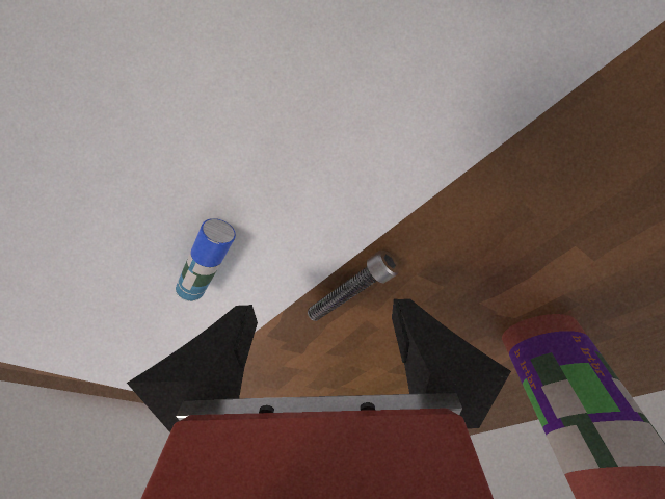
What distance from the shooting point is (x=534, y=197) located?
141mm

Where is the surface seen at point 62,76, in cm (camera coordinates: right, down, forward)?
(-10.6, -6.8, 10.4)

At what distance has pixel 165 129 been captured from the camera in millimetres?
118

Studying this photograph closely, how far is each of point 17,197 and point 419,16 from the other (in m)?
0.214

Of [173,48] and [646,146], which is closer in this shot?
[173,48]

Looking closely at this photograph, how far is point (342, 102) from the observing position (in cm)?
10.9

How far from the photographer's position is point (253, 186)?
13.7 centimetres

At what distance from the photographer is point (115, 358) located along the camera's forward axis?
289 mm

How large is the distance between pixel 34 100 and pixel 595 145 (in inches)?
9.62

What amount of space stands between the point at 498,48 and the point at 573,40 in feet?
0.082

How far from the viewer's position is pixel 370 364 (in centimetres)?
29.2

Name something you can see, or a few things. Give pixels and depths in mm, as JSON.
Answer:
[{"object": "battery", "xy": [205, 258], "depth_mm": 148}, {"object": "bolt", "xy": [356, 284], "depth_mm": 174}, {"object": "bottle", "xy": [586, 412], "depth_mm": 171}]

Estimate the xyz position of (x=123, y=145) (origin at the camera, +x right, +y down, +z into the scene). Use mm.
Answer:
(-97, -48, 123)

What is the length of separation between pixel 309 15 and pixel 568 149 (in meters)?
0.126

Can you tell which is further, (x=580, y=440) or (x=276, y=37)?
(x=580, y=440)

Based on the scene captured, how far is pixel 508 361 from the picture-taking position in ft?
0.915

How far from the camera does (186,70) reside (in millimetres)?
102

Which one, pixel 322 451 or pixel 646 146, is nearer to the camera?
pixel 322 451
